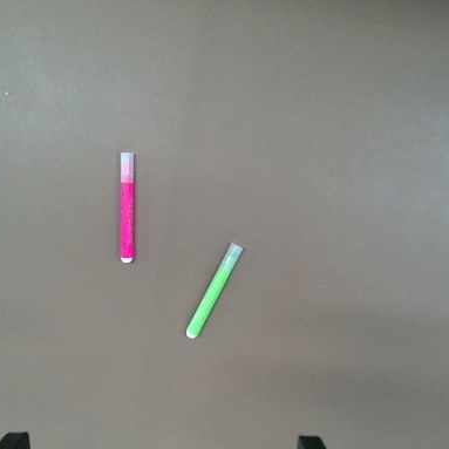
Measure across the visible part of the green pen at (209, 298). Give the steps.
Real size ≈ 13.2 cm
Opposite edges: (190, 336), (237, 245)
Size in pixels = √((237 - 190)² + (336 - 245)²) = 102 px
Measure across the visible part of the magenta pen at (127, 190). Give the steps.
Real size ≈ 13.2 cm
Opposite edges: (127, 152), (127, 263)
Size in pixels = 263 - 152 = 111 px
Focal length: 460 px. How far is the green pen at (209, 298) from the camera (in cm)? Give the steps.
Distance from the camera = focal length × real size / size in pixels = 460 × 13.2 / 102 = 59.5 cm
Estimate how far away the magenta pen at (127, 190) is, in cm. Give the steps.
Distance from the camera = focal length × real size / size in pixels = 460 × 13.2 / 111 = 54.7 cm
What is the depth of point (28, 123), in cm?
54.1
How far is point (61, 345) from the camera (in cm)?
60.1
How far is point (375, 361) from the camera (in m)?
0.590
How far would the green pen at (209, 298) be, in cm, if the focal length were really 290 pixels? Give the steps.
Distance from the camera = focal length × real size / size in pixels = 290 × 13.2 / 102 = 37.5 cm
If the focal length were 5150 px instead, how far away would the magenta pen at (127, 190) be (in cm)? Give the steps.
Distance from the camera = focal length × real size / size in pixels = 5150 × 13.2 / 111 = 612.4 cm
